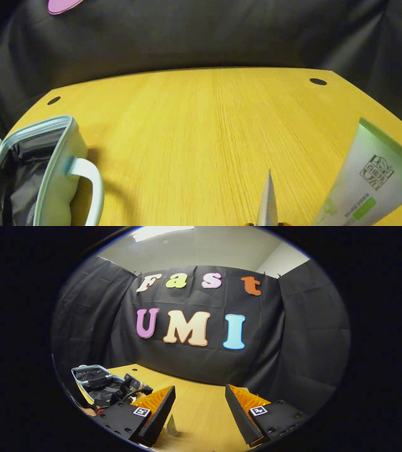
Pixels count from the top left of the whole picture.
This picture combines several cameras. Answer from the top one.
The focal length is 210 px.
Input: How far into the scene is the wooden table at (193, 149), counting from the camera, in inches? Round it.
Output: Approximately 12 inches.
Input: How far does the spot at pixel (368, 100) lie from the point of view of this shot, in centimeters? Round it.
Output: I'd estimate 42 centimeters.
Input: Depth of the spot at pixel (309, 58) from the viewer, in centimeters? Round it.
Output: 60 centimeters or so.
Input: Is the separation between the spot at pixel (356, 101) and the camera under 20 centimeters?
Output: No.
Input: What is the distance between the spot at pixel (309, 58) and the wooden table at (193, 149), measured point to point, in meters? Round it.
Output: About 0.55 meters apart.
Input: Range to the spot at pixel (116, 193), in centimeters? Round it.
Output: 23 centimeters from the camera.
